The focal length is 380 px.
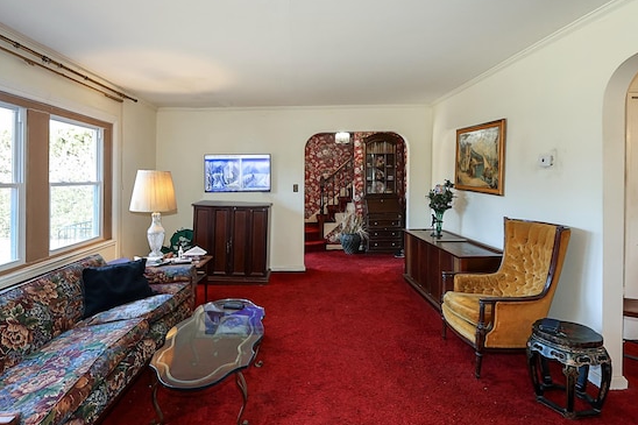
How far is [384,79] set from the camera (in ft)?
13.8

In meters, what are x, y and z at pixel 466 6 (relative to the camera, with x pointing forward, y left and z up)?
(2.43, -0.96, 1.34)

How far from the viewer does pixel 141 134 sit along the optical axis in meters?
5.33

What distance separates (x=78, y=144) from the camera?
3.99m

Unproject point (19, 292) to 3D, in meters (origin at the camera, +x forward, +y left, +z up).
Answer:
(2.44, 1.90, -0.51)

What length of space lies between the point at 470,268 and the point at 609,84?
5.99 ft

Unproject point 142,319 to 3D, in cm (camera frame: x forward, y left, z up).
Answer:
(267, 123, -75)

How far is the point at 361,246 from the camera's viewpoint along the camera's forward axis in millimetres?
7655

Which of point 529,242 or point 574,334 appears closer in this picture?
point 574,334

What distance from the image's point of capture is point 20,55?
3003 mm

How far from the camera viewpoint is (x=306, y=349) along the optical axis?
318 cm

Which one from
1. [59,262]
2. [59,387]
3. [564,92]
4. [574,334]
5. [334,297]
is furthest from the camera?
[334,297]

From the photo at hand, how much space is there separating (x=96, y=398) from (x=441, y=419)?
6.41ft

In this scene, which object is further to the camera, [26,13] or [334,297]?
[334,297]

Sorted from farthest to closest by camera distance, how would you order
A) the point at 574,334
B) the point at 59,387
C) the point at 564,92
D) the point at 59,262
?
the point at 59,262 > the point at 564,92 > the point at 574,334 > the point at 59,387

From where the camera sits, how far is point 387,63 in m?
3.63

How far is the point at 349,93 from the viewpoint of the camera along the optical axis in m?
4.89

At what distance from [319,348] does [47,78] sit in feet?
10.8

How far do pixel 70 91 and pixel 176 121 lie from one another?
2.23 metres

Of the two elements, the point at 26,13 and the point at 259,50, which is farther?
the point at 259,50

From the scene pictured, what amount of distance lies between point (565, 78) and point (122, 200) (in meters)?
4.81

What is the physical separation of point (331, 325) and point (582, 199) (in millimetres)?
2412

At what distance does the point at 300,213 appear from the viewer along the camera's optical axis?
5879mm
